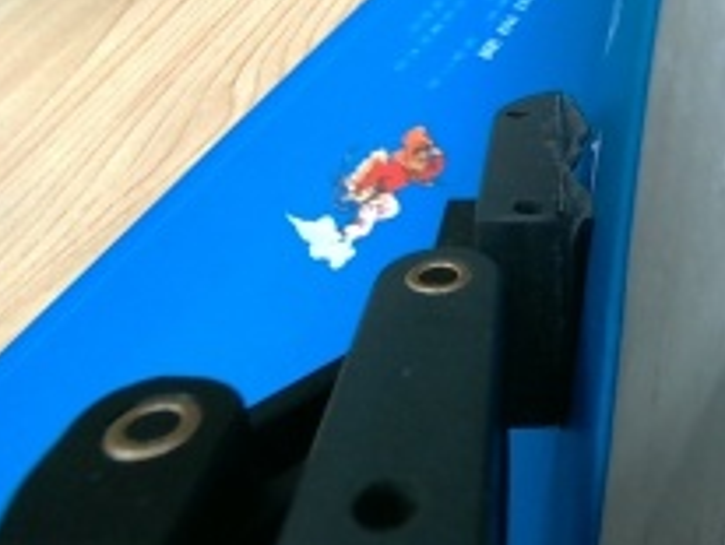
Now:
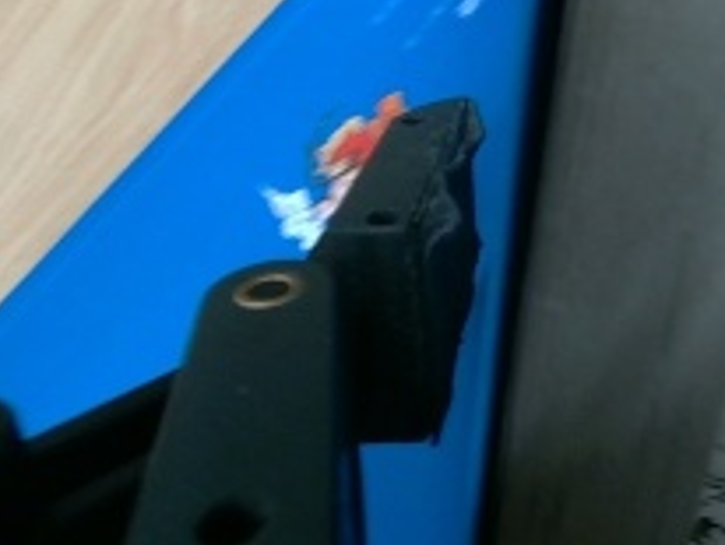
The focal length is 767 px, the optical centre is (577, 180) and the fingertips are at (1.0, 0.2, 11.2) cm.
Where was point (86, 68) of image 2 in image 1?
[133, 135]
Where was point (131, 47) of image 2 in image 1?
[182, 118]
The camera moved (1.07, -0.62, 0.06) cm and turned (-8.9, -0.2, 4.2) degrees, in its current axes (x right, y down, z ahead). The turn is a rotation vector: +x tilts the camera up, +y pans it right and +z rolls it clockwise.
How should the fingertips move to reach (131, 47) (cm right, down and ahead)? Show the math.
In image 1: (182, 118)
Lens distortion: small
With the camera's turn undone = (182, 118) rotated by (8.9, 0.2, -4.2) degrees = (169, 26)
Parallax in x = 169 − 131 = 38 px
Pixels from centre = 169 − 577 = -408 px
Depth = (focal length × move right − pixels from centre × move ahead) ÷ parallax = (767 × 1.07 − (-408) × 0.06) ÷ 38 = (820.69 − (-24.48)) ÷ 38 = 845.17 ÷ 38 = 22.2 cm
Right of the camera = (x − centre x) × depth ÷ focal length = (131 − 577) × 22.2 ÷ 767 = -12.9 cm
Down from the camera = (y − centre y) × depth ÷ focal length = (47 − 180) × 22.2 ÷ 767 = -3.8 cm
Offset = (right, down, depth) − fingertips = (-12.9, -3.8, 22.2) − (1.0, 0.2, 11.2) = (-13.9, -4.0, 11.0) cm
Would the fingertips close on that exact spot? no
